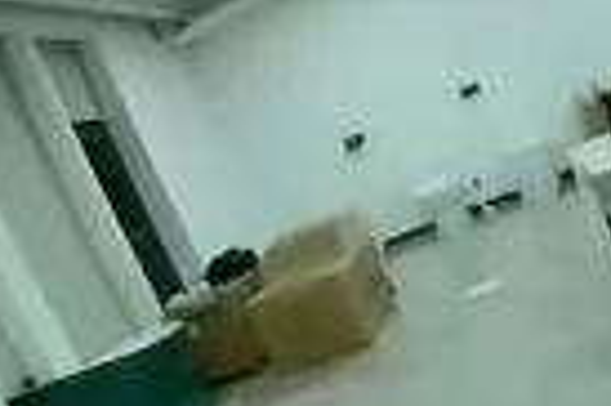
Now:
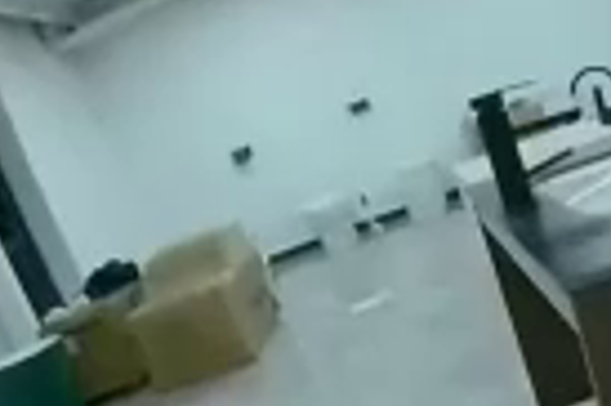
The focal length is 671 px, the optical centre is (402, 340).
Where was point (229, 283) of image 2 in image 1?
[345, 269]
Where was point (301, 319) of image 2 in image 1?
[416, 303]
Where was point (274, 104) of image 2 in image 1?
[385, 90]
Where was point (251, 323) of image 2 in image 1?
[367, 308]
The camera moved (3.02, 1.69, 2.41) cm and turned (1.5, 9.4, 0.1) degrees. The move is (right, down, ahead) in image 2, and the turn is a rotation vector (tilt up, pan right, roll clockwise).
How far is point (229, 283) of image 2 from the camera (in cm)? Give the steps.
In image 1: (345, 269)
Lens distortion: small
Corrected for the turn = (345, 269) rotated by (-1.5, -9.4, -0.1) degrees = (232, 285)
Shift in x = 232 − 229 = 3 px, too small to triangulate
Depth by eye ≈ 343.1 cm
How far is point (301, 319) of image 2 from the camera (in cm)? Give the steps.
In image 1: (416, 303)
Lens distortion: small
Corrected for the turn = (416, 303) rotated by (-1.5, -9.4, -0.1) degrees = (305, 320)
Shift in x = 305 − 301 = 4 px, too small to triangulate
Depth by eye ≈ 384.9 cm
